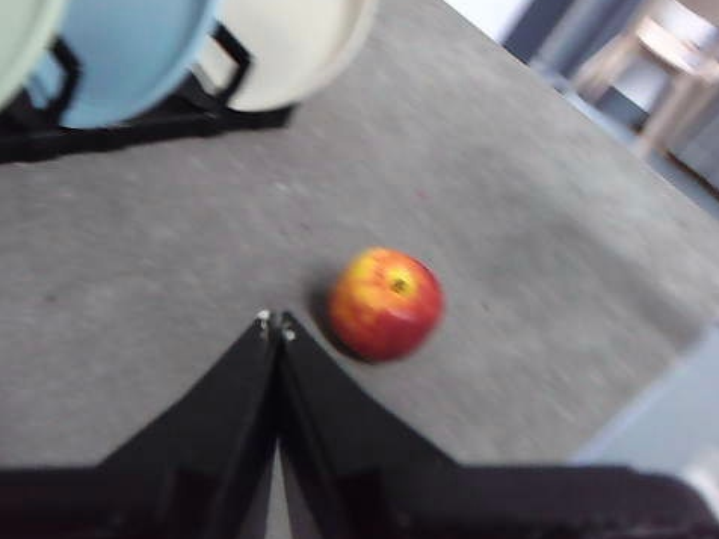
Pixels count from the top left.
In this image, the apple sits on the gripper's right.
Depth-wise, along the approach, the apple lies in front of the fingers by 278 millimetres.
